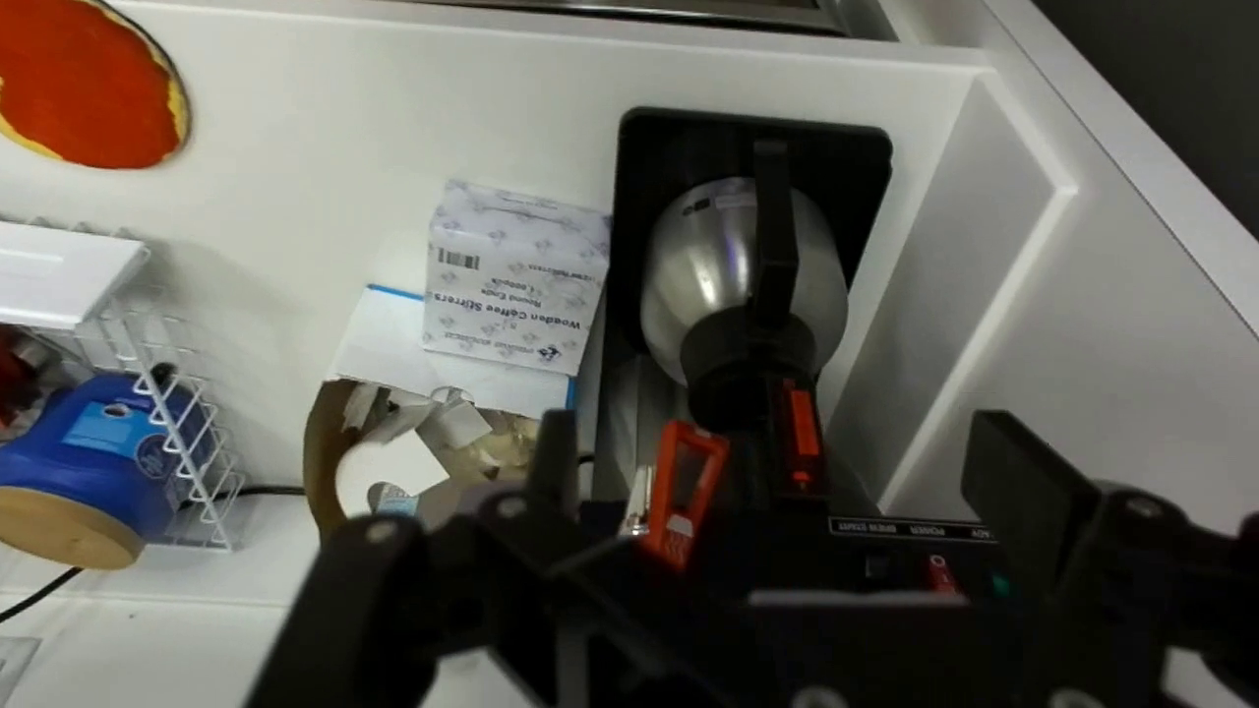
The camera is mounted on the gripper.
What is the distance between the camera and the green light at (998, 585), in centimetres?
Approximately 31.3 centimetres.

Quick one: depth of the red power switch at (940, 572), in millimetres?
Roughly 311 millimetres.

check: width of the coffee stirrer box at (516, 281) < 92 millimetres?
Nope

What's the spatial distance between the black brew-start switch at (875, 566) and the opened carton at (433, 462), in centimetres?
Approximately 50.8 centimetres.

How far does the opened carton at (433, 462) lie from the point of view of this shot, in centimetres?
Depth: 71.9 centimetres.

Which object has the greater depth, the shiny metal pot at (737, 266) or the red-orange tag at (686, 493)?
I think the shiny metal pot.

